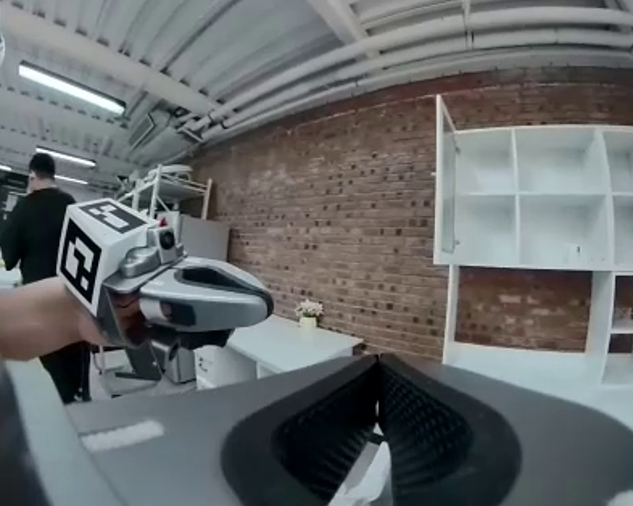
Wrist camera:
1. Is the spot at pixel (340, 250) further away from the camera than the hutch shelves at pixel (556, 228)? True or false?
True.
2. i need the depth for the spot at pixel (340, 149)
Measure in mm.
About 1767 millimeters from the camera.
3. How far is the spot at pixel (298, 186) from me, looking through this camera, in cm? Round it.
It's roughly 201 centimeters from the lens.
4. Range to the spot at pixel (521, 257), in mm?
Around 938 millimeters.
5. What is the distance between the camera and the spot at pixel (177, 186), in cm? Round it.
Its depth is about 254 centimeters.
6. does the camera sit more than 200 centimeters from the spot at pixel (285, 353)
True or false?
False.
